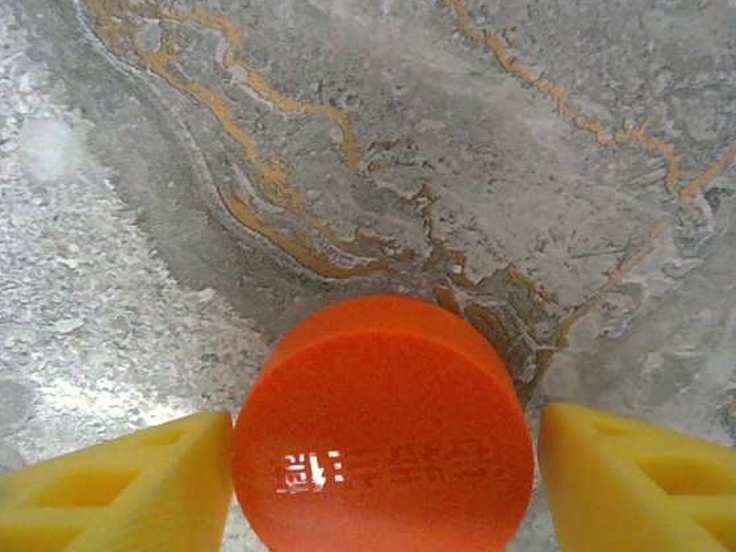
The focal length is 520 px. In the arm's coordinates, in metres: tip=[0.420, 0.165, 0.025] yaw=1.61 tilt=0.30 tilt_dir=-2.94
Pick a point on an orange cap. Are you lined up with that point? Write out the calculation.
Orange cap: at (381, 434)
Where the gripper would land: (387, 431)
Gap right in the image: about -0.001 m
Gap up in the image: about 0.005 m
Image right, in the arm's axes = (cos(yaw), sin(yaw)) = (cos(1.61), sin(1.61)) = (-0.039, 0.999)
Image up, in the arm's axes = (-sin(yaw), cos(yaw)) = (-0.999, -0.039)
Move = gap right * image right + gap up * image up = -0.001 * (-0.039, 0.999) + 0.005 * (-0.999, -0.039) = (-0.005, -0.001) m
Goal = tip + move = (0.420, 0.165) + (-0.005, -0.001) = (0.415, 0.164) m
Length of the move = sqrt((-0.005)^2 + (-0.001)^2) = 0.005 m
Lined up (within 0.02 m)? 0.005 < 0.02, so yes
